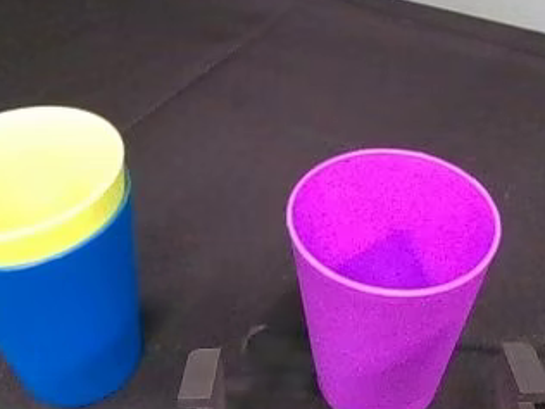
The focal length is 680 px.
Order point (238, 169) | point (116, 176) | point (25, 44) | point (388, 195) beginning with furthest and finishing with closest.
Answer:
point (25, 44) > point (238, 169) > point (388, 195) > point (116, 176)

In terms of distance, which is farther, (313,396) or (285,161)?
(285,161)

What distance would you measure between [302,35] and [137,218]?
20.1cm

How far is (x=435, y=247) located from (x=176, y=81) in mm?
239

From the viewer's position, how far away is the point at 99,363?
24.0cm

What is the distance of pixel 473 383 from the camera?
252 mm

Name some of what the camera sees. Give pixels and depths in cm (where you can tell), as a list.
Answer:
- yellow-green cup [19, 180]: 24.0 cm
- blue cup [54, 306]: 20.8 cm
- purple cup [392, 280]

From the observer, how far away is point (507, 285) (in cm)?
28.6

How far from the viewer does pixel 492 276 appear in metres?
0.29

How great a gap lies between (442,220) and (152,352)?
0.12 meters

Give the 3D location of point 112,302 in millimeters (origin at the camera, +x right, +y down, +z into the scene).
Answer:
(-52, 32, 228)

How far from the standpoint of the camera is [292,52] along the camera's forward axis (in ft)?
1.46

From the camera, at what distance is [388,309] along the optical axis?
0.605ft

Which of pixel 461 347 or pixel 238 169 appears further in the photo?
pixel 238 169

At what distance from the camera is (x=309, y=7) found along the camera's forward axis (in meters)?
0.49

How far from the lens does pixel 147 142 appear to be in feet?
1.23

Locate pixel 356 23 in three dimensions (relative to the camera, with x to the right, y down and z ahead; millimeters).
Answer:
(60, -129, 475)

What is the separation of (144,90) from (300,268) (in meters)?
0.25
